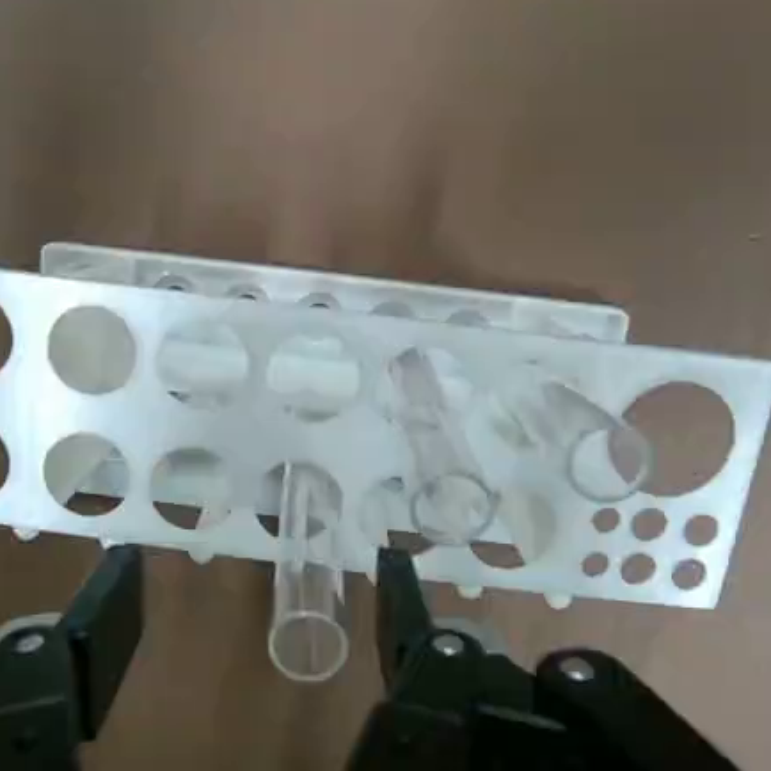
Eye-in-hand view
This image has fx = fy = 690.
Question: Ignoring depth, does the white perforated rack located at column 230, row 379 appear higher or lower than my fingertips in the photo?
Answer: In the photo, the white perforated rack located at column 230, row 379 appears higher than the fingertips.

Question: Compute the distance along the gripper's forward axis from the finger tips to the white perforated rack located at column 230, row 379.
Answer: Around 2.4 centimetres forward.

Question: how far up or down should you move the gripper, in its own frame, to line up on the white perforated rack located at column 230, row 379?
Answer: It's 4.2 centimetres up in the gripper's frame.

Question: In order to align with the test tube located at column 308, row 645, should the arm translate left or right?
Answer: The answer is right.

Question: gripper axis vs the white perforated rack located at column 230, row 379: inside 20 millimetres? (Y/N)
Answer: N

